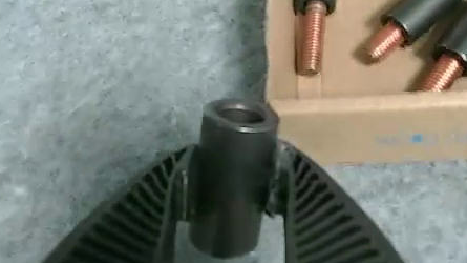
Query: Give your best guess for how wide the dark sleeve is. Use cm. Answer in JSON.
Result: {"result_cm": 2.2}
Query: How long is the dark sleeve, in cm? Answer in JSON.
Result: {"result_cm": 4.0}
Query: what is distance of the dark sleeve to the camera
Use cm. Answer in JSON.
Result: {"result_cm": 11.5}
